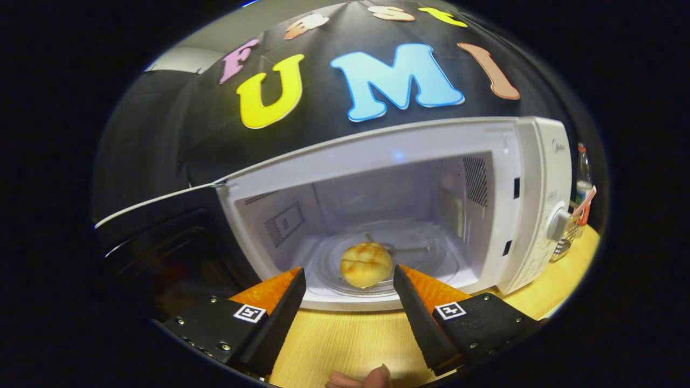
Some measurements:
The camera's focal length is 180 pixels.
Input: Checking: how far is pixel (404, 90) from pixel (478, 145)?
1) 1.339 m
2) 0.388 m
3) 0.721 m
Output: 2
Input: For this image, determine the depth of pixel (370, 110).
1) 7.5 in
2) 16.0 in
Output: 2
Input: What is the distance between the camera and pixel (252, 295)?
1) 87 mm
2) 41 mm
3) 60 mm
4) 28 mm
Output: 1
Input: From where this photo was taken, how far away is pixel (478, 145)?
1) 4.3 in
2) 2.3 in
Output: 1
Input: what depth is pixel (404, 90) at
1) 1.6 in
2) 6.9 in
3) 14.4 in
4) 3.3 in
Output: 3
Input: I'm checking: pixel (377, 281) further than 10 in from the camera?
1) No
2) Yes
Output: 1
